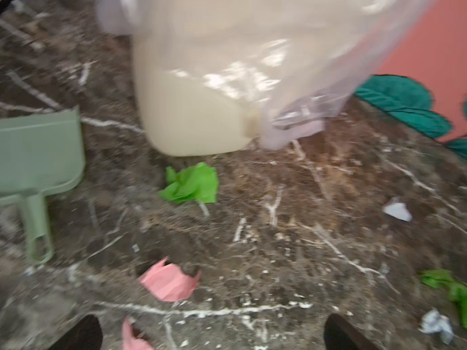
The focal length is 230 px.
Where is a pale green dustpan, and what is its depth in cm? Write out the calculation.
Pixel: (21, 155)
Edge pixels: (14, 117), (28, 259)
Apparent size = sqrt((28 - 14)**2 + (259 - 117)**2) = 143 px
Actual size ~ 17.3 cm
Depth = focal length * actual size / apparent size = 230 * 17.3 / 143 = 27.8 cm
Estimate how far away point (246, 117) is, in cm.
22.8
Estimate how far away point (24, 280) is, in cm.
25.4
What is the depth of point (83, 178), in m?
0.304
